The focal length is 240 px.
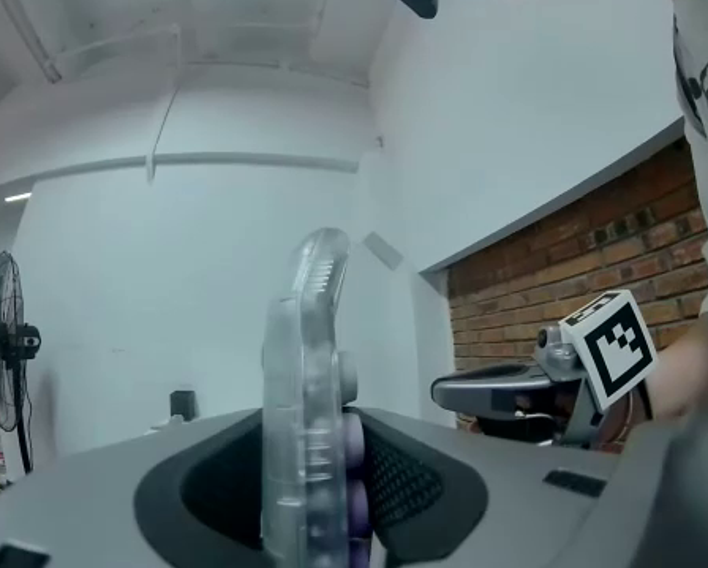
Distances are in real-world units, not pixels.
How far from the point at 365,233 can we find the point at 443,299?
0.566m

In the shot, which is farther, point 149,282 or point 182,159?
point 182,159

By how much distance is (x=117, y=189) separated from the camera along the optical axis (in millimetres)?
974

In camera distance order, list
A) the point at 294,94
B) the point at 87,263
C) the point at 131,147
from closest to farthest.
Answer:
1. the point at 87,263
2. the point at 131,147
3. the point at 294,94

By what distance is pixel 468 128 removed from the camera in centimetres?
93.8

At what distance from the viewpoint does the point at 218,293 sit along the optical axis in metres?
1.068

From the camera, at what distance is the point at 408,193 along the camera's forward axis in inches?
53.99

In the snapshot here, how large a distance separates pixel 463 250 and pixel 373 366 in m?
0.731

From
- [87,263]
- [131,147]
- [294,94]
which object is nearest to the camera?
[87,263]

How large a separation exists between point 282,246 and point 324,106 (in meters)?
1.183

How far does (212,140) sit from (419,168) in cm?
125.0

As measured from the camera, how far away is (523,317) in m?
0.881

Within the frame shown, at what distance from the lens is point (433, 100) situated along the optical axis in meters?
1.113

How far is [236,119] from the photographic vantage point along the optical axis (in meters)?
1.289

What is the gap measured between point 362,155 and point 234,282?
115.9 cm

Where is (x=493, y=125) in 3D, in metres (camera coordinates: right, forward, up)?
(0.572, 0.816, 0.618)

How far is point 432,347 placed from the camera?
48.22 inches

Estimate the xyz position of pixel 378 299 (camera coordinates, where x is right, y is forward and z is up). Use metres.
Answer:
(0.140, 1.366, -0.089)

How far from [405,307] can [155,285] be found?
1328mm

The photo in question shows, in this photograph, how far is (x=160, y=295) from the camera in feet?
3.140

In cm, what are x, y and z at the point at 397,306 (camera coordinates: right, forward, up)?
(24.7, 136.0, -12.4)

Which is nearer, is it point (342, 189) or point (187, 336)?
point (187, 336)

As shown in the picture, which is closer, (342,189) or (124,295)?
(124,295)
